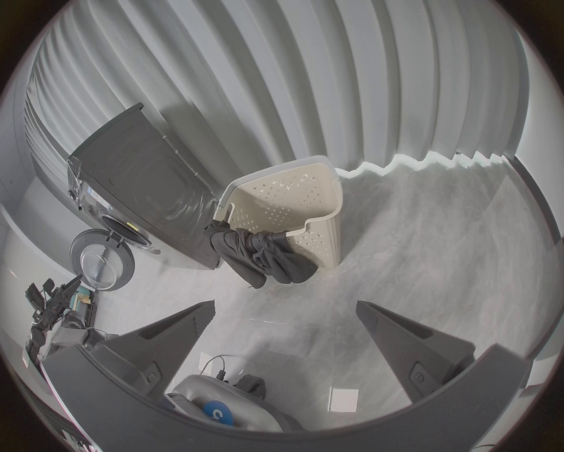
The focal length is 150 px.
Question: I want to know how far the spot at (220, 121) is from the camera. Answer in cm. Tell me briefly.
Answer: 64.5 cm from the camera.

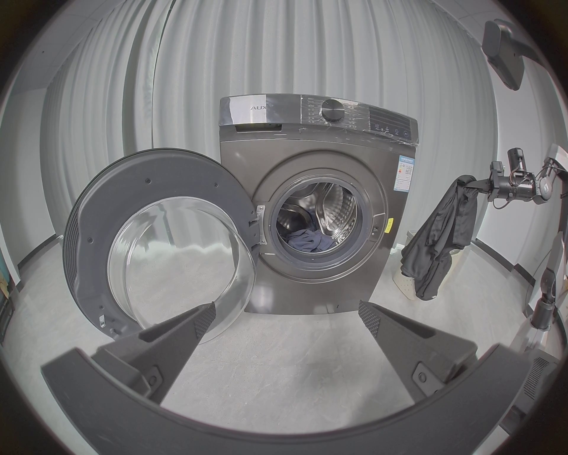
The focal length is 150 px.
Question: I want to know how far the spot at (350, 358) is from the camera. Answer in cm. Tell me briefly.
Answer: 46.8 cm from the camera.

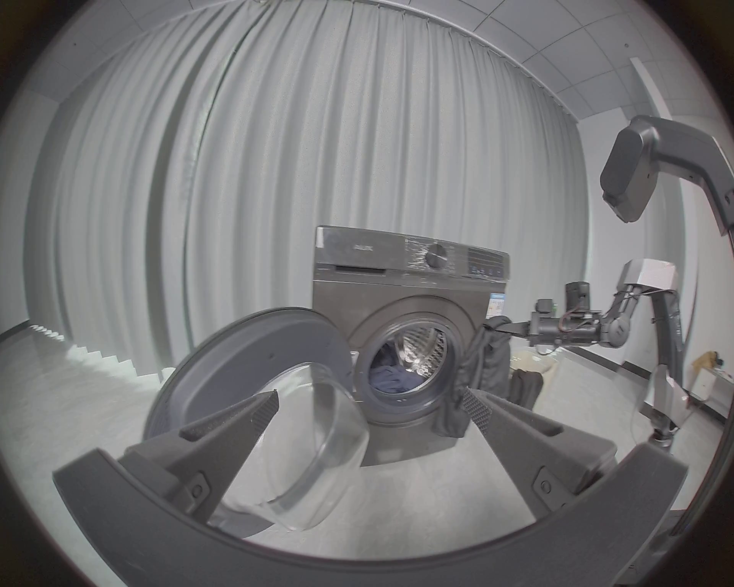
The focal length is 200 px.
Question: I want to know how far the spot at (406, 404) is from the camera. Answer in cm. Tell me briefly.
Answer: 59.6 cm from the camera.

